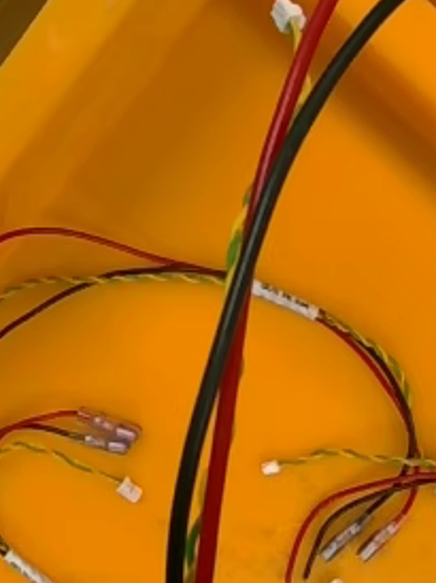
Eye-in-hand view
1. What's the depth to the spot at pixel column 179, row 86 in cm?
approximately 26.5 centimeters
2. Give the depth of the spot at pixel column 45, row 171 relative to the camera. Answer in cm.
approximately 26.1 centimeters
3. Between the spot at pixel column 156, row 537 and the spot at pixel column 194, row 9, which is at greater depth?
the spot at pixel column 156, row 537
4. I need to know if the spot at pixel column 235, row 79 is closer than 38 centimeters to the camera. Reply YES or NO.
YES
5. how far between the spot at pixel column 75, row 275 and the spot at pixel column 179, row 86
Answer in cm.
approximately 7.1 centimeters
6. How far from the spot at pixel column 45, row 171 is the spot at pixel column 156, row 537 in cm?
approximately 13.6 centimeters
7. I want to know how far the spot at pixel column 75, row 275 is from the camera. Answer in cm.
approximately 28.2 centimeters
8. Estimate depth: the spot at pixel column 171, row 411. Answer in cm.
approximately 28.9 centimeters
